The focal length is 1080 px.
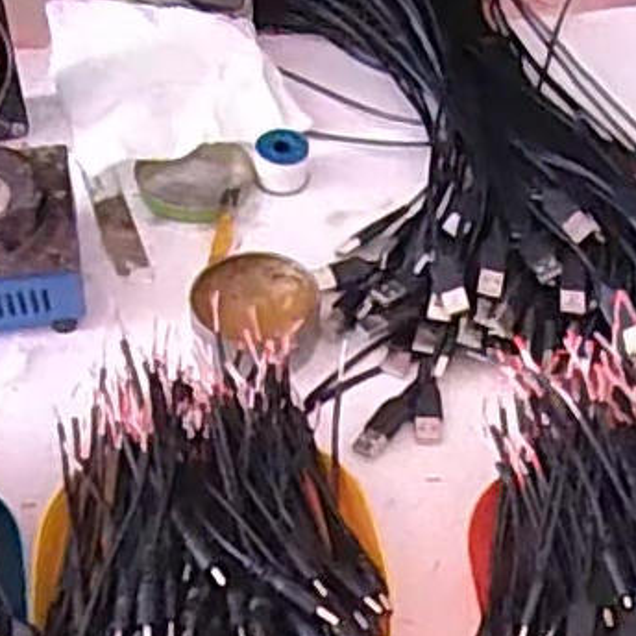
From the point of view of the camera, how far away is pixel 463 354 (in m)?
0.535

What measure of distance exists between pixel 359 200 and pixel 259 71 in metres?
0.109

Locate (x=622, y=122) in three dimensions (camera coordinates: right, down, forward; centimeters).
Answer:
(17.5, -11.2, 63.0)

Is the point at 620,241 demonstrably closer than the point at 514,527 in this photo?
No

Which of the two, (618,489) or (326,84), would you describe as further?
(326,84)

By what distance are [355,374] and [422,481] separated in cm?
7.0

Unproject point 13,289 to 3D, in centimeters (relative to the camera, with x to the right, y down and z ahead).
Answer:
(-14.6, -1.4, 52.4)

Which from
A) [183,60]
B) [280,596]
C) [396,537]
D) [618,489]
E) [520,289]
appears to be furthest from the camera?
[183,60]

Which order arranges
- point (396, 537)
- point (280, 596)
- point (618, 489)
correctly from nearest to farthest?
point (280, 596)
point (618, 489)
point (396, 537)

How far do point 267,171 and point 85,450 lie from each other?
9.21 inches

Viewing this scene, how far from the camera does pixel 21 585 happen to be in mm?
414

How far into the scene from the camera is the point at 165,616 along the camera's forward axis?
37.9 cm

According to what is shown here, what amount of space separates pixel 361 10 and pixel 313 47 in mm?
43

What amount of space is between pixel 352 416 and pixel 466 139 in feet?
0.582

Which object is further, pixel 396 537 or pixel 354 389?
pixel 354 389

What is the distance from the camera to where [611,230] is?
1.784ft

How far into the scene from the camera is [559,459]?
0.435 m

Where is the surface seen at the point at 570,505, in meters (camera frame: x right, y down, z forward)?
(0.099, 0.074, 0.420)

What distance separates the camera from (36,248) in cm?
52.9

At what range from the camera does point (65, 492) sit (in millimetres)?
446

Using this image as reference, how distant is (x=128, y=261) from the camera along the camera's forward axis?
0.584 meters

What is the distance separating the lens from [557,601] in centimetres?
39.7
